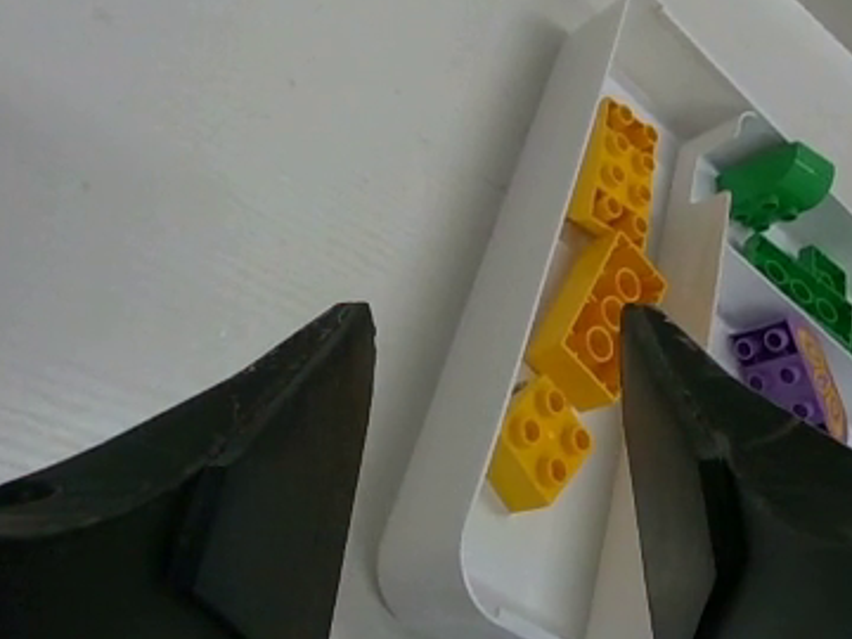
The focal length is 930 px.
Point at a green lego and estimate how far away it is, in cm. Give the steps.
Pixel: (779, 183)
Edge pixels: (762, 150), (795, 216)
Size in the image = sqrt((795 - 762)^2 + (216 - 150)^2) = 74 px
Physical size ≈ 3.5 cm
Distance from the camera = focal length * physical size / size in the image = 930 * 3.5 / 74 = 44.0 cm
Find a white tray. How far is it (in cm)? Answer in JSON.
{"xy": [531, 597], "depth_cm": 30.2}
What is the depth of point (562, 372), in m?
0.326
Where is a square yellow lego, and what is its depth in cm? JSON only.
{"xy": [616, 183], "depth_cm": 37.1}
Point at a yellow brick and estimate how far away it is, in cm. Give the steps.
Pixel: (543, 446)
Edge pixels: (495, 488), (573, 409)
Size in the image = sqrt((573 - 495)^2 + (488 - 409)^2) = 111 px
Physical size ≈ 3.7 cm
Distance from the camera = focal length * physical size / size in the image = 930 * 3.7 / 111 = 31.0 cm
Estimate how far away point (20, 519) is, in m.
0.063
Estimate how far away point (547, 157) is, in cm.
35.2
